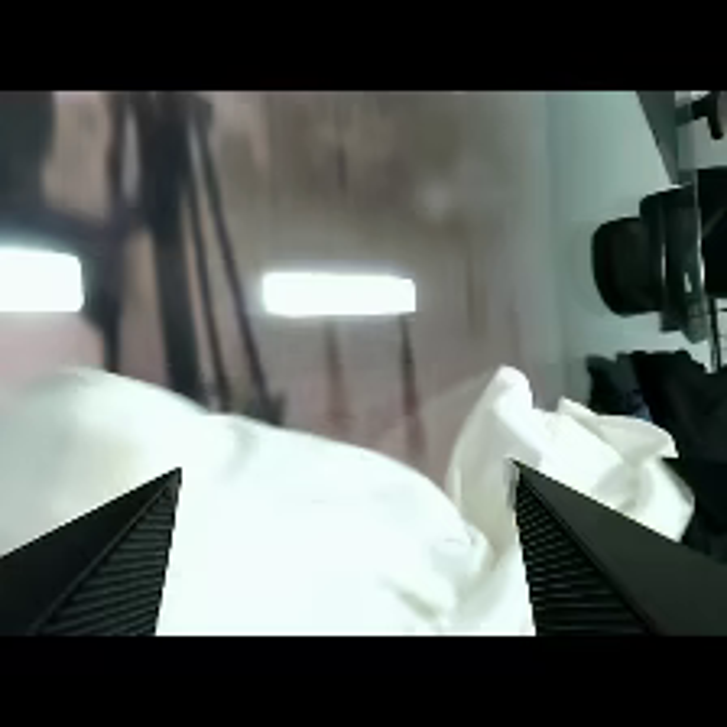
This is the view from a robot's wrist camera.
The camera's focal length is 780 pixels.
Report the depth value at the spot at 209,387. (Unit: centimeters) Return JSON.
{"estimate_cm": 33.0}

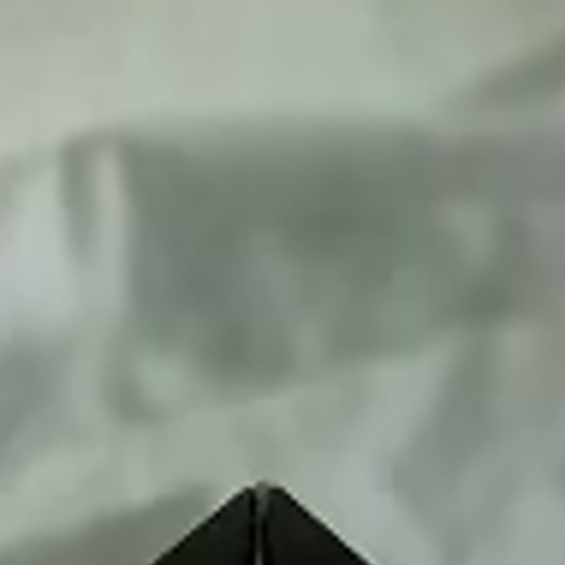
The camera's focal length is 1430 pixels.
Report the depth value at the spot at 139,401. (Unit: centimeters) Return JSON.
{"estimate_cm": 19.4}

